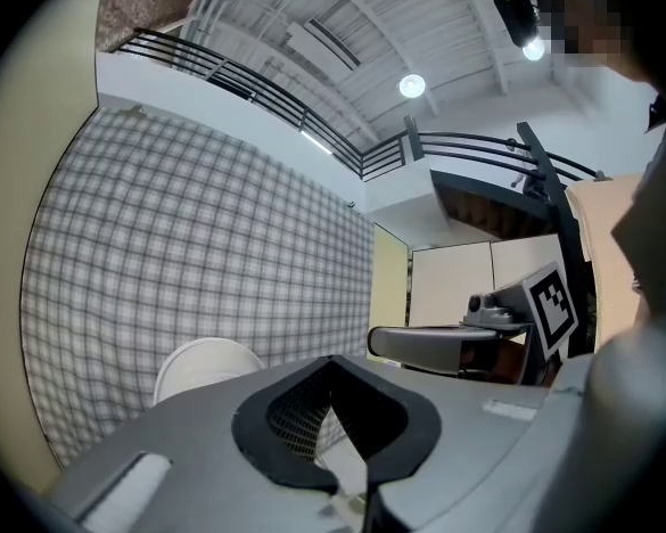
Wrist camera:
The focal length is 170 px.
(1) Looking at this photo, is point (169,218) or the lid at (204,363) farther from where the picture was taken? Answer in a sentence.
Solution: Of point (169,218) and the lid at (204,363), the one sitting further away is point (169,218).
(2) Based on this photo, what's the distance between the lid at (204,363) and point (321,188)? Answer in a sentence.
Solution: Point (321,188) lies at a distance from the lid at (204,363) of about 102.3 centimetres.
(3) Does point (460,290) sit beyond the 250 centimetres mark from the camera? Yes or no?
Solution: No.
(4) Would you say point (321,188) lies more than 50 centimetres from where the camera is? Yes or no?
Solution: Yes.
(5) Estimate the extra distance from the camera to point (327,107) compared with point (240,346). Answer in a sentence.
Solution: Along the optical axis, point (327,107) is offset behind point (240,346) by 225.3 centimetres.
(6) Distance, point (327,107) to point (240,346)? Answer in a sentence.
Solution: Between point (327,107) and point (240,346), the distance is 408.2 centimetres.
